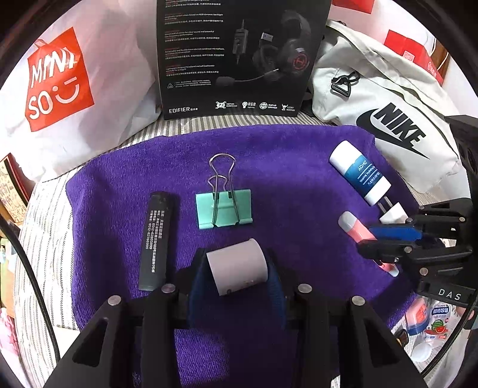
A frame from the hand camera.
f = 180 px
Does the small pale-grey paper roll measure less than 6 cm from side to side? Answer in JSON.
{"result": true}

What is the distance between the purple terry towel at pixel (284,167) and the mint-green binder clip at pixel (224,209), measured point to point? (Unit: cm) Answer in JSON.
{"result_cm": 8.6}

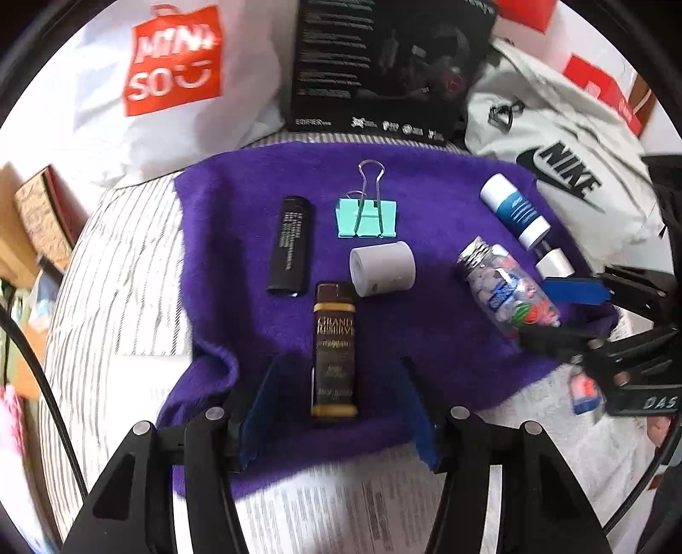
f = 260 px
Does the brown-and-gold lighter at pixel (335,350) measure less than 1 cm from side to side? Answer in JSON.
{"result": false}

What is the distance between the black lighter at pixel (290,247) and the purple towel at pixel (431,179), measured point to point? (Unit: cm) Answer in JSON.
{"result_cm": 15.5}

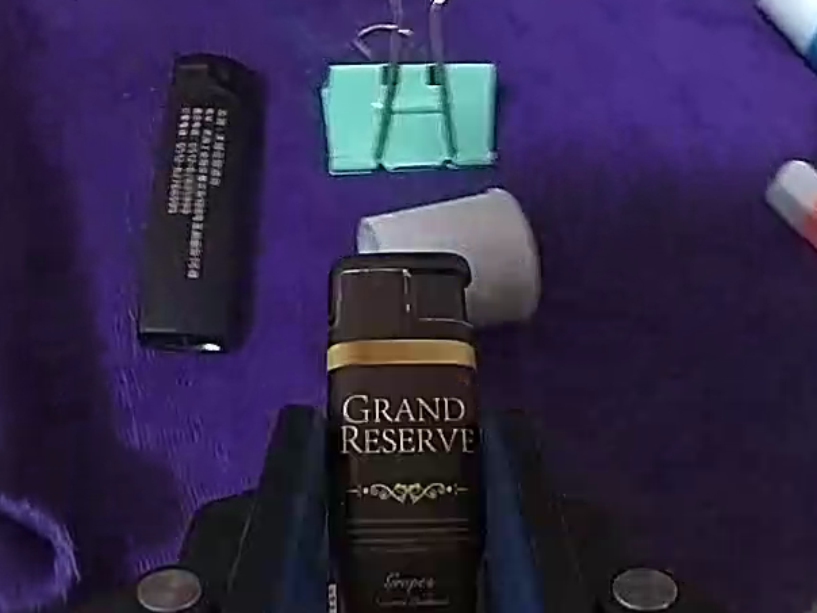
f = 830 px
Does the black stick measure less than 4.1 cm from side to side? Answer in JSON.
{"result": true}

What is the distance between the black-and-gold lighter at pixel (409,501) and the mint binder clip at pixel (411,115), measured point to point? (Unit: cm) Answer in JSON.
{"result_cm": 11.4}

